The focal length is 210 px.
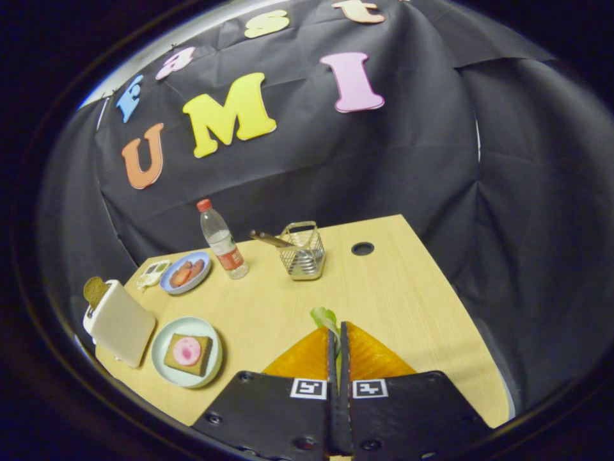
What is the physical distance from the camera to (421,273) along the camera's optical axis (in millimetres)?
361

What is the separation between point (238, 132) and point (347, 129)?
1.295 ft

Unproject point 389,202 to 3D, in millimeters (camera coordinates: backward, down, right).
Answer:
(-735, -127, 309)

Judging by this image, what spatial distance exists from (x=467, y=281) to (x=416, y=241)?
65.1 centimetres

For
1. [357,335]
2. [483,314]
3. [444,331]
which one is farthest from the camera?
[483,314]

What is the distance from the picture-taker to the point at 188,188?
2.493 ft

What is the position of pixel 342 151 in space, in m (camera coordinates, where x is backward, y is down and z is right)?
(-0.655, -0.313, 0.112)

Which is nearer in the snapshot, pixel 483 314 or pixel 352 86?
pixel 352 86

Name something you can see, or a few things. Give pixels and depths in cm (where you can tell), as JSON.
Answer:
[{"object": "small tray", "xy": [152, 272]}, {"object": "wooden table", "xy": [388, 288], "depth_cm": 35.6}, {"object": "water bottle", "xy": [222, 242]}, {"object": "white toaster", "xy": [119, 323]}, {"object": "pale plate", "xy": [160, 358]}, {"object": "wire basket", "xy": [304, 251]}]

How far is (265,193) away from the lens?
75.1 centimetres

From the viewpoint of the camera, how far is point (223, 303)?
441mm

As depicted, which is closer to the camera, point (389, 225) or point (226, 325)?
point (226, 325)

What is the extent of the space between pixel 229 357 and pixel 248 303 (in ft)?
0.52

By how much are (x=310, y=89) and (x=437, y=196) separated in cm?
66.0

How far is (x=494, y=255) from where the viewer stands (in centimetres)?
54.6

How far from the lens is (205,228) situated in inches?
17.56

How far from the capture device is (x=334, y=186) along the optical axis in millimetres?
725

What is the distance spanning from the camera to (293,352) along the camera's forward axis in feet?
0.31
